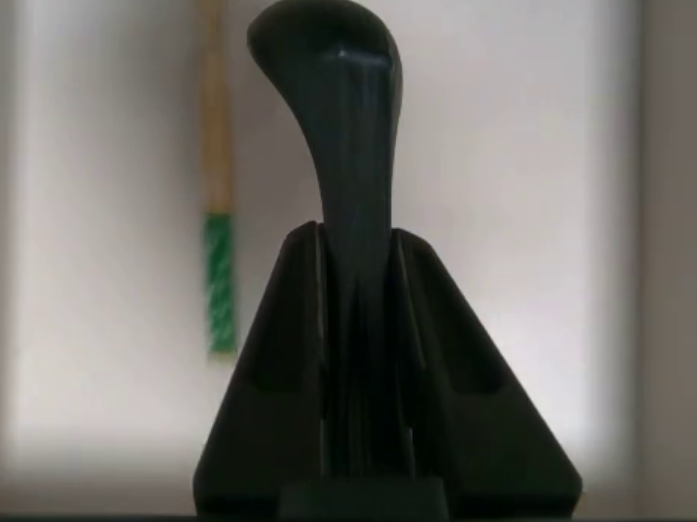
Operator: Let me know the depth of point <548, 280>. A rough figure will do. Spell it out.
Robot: Two hundred eighty-four millimetres.
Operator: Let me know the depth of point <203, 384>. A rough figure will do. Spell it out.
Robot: Two hundred sixty-one millimetres.
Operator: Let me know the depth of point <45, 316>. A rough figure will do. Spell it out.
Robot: Two hundred forty-six millimetres.
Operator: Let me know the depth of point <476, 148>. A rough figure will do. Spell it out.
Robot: Two hundred eighty-three millimetres.
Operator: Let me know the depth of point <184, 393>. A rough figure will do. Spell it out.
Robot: Two hundred fifty-nine millimetres.
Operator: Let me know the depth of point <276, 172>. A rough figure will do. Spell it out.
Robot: Two hundred sixty-five millimetres.
